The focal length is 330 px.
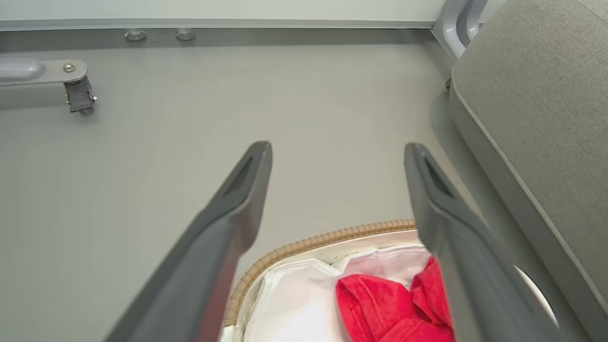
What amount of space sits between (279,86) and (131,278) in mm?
452

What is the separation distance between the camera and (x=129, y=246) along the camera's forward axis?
0.491 metres

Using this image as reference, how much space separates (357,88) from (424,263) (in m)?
0.453

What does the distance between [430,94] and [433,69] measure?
101 millimetres

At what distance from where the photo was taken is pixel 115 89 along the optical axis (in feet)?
2.138

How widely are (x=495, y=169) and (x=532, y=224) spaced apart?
10.4 cm

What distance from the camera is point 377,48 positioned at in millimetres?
846

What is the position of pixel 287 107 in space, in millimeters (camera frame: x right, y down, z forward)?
(-33, -132, 683)

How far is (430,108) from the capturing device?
2.424 ft

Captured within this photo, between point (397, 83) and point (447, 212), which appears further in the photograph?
point (397, 83)

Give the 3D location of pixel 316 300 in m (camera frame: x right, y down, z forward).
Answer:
(0.016, 0.156, 0.403)

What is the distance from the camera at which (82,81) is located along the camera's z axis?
22.50 inches

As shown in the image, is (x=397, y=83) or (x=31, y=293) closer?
(x=31, y=293)

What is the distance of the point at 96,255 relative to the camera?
0.478 m

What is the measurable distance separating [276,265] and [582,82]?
0.430 m

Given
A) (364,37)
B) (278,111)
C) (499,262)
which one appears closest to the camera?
(499,262)

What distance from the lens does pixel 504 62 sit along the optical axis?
479mm

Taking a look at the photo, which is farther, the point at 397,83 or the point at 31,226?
the point at 397,83

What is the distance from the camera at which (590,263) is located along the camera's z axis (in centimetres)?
39.2

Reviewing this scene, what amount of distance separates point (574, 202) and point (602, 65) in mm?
175

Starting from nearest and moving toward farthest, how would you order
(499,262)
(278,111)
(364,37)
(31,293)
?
(499,262) < (31,293) < (278,111) < (364,37)

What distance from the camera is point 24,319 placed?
1.394 ft

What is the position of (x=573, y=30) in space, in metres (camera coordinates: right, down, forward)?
(0.351, -0.183, 0.389)
